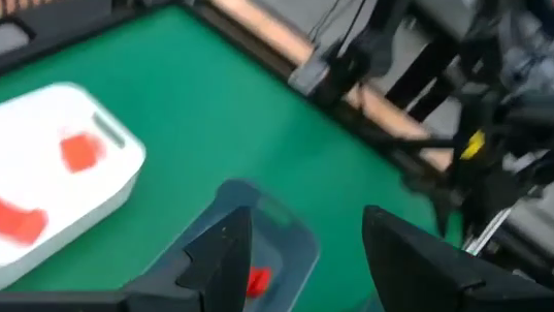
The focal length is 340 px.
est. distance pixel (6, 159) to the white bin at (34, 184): 3.8 cm
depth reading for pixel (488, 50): 41.6 cm
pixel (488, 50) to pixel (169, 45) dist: 49.4 cm
